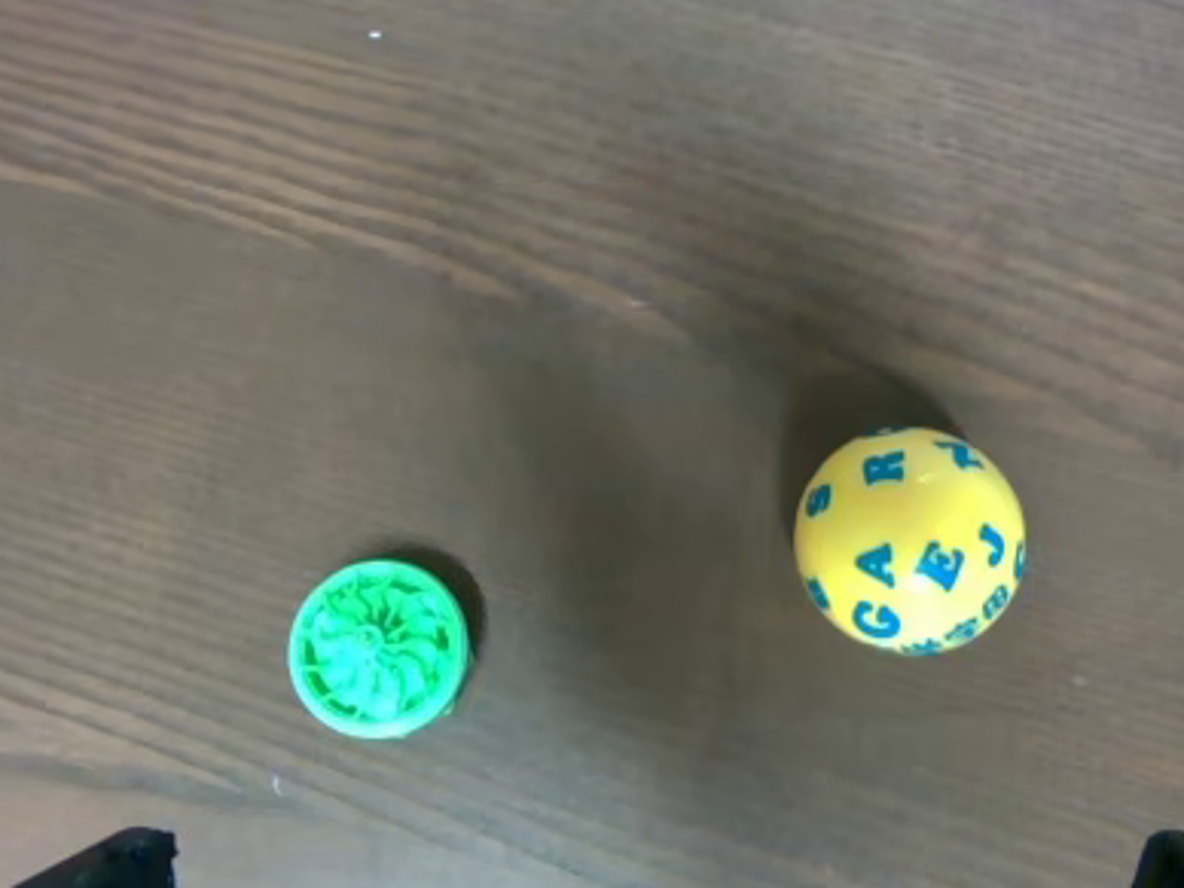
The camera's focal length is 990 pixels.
(1) If the image were wrongly displayed as its mirror image, which way would one look from the ball to find the green disc, right or left?
Solution: Right
(2) Loading items starting from the right side of the image, is the green disc loaded before or after the ball?
Solution: After
